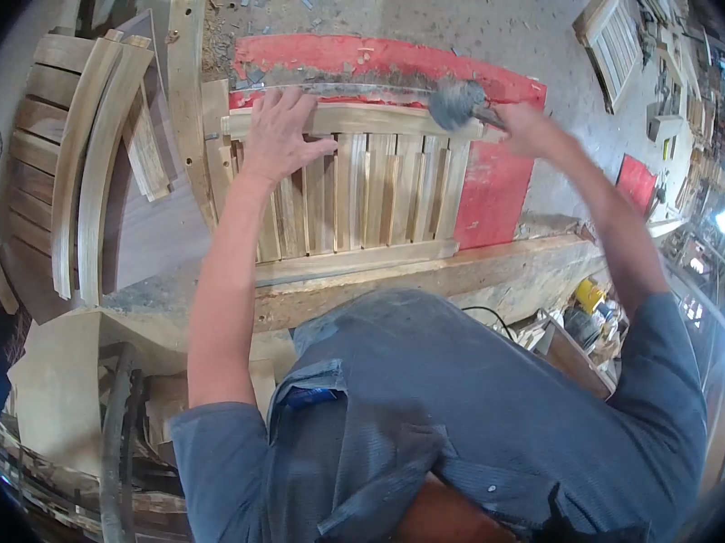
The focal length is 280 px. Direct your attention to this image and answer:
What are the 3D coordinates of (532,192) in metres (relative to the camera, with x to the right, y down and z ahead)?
(0.431, -0.198, 0.593)

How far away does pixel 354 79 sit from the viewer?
1.154 ft

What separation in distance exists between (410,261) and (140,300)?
149.0cm

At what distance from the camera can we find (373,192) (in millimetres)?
466

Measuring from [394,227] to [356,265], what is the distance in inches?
4.01

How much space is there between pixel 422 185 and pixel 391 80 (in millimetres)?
196

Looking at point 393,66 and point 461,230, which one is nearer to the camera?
point 393,66

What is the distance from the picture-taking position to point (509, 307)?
2.291 meters

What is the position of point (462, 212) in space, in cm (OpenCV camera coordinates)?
(21.4, -12.6, 56.0)

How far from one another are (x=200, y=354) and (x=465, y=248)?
22.58 inches

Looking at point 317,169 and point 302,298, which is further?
point 302,298

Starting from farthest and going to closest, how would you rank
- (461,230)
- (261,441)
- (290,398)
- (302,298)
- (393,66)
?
(461,230) → (302,298) → (393,66) → (290,398) → (261,441)

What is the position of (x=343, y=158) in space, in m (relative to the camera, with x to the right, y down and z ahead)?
(-0.030, -0.178, 0.414)

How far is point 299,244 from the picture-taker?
0.482m

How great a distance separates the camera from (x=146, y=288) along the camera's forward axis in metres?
1.132

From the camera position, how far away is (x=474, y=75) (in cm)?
38.4

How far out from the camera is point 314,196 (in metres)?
0.438

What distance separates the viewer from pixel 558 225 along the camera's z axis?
0.704m

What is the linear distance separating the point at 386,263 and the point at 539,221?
0.478 meters

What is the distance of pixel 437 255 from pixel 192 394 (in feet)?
1.698

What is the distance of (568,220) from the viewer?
70.7cm

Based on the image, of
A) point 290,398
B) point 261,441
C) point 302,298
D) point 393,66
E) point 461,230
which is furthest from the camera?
point 461,230
